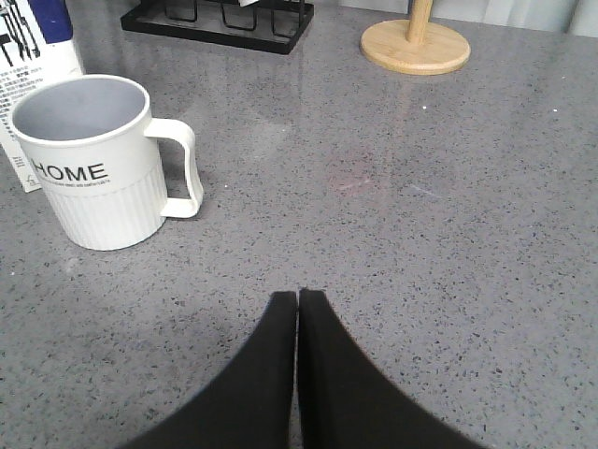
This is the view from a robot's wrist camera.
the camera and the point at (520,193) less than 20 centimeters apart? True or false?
false
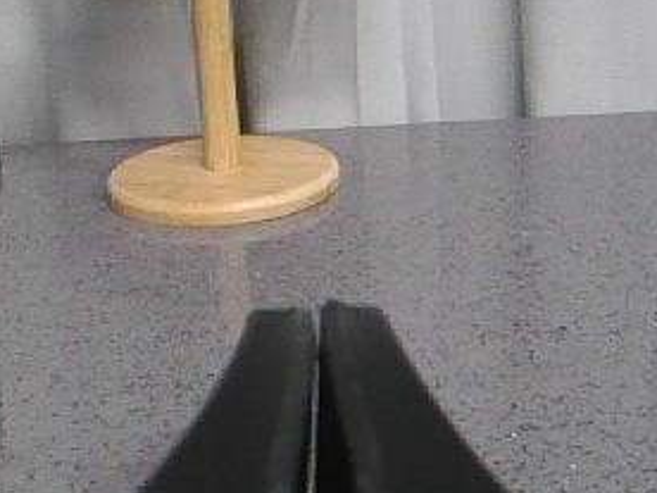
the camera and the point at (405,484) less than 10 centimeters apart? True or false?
true
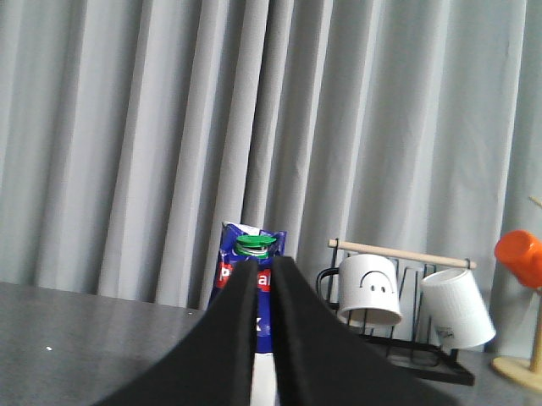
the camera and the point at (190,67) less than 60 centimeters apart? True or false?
false
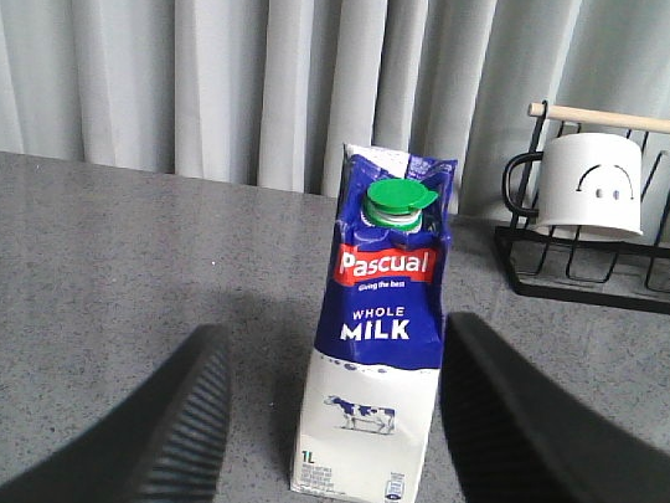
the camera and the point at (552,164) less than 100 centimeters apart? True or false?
true
